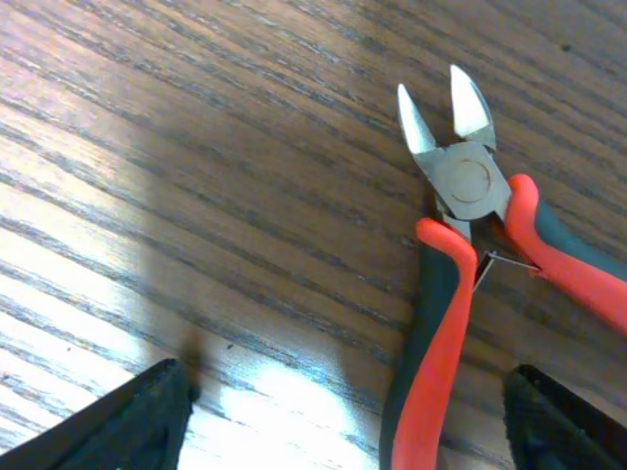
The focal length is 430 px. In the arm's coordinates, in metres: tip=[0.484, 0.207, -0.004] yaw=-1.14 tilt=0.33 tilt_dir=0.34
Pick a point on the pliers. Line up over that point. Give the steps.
Pliers: pixel (472, 188)
Going straight down, the gripper lands at: (345, 379)
Offset right in the image ~ 0.025 m
Offset up in the image ~ 0.045 m
Image right, in the arm's axes = (cos(yaw), sin(yaw)) = (cos(-1.14), sin(-1.14)) = (0.418, -0.909)
Image up, in the arm's axes = (-sin(yaw), cos(yaw)) = (0.909, 0.418)
Move = offset right * image right + offset up * image up = 0.025 * (0.418, -0.909) + 0.045 * (0.909, 0.418) = (0.051, -0.004) m
Target = tip + move = (0.484, 0.207) + (0.051, -0.004) = (0.535, 0.203) m
Length of the move = sqrt(0.051**2 + (-0.004)**2) = 0.051 m
Lined up to begin with (within 0.02 m)? 0.051 >= 0.02, so no
